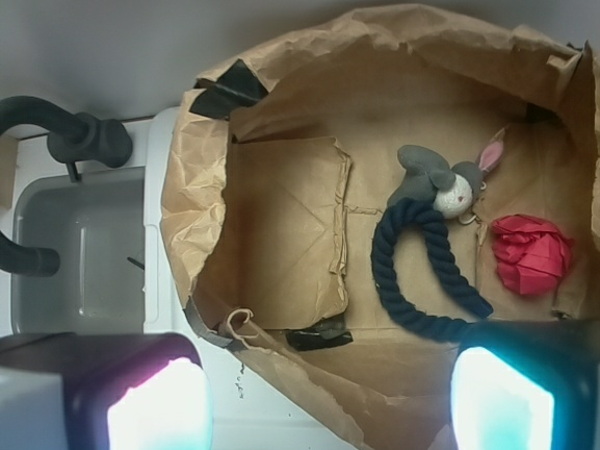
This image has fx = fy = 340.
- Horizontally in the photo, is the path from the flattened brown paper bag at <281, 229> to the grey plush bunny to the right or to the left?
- right
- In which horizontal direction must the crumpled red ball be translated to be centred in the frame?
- left
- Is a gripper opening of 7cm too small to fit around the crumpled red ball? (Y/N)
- N
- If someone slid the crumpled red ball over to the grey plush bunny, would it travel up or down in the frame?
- up
